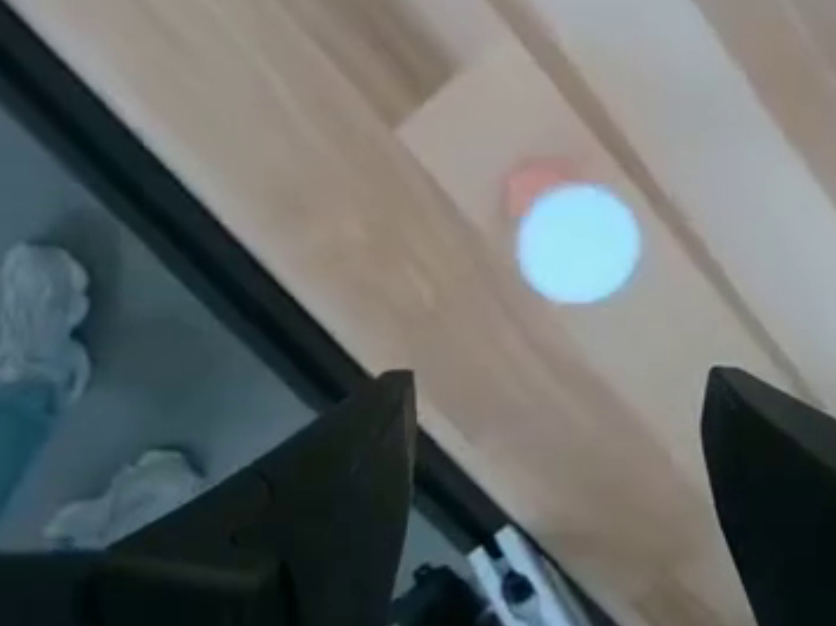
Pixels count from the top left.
In this image, the depth of the white-capped orange bottle is roughly 163 millimeters.
Edge to edge, the white-capped orange bottle spans 27 millimeters.
